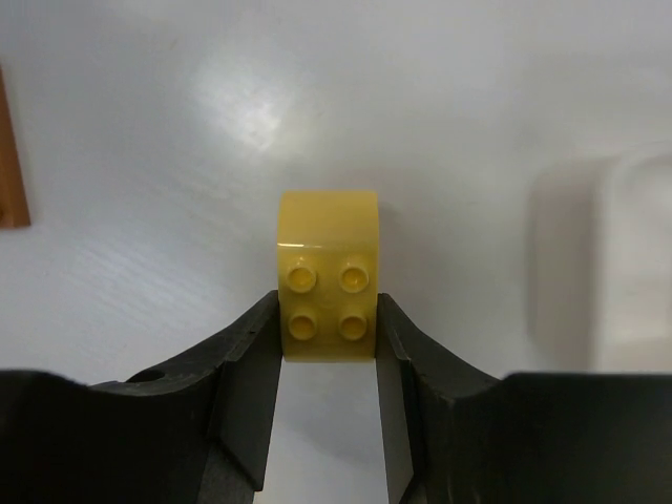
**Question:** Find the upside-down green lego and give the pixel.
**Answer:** I can't spot any upside-down green lego.

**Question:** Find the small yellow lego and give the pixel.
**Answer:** (327, 277)

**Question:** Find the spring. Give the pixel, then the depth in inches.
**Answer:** This image doesn't seem to have a spring in it.

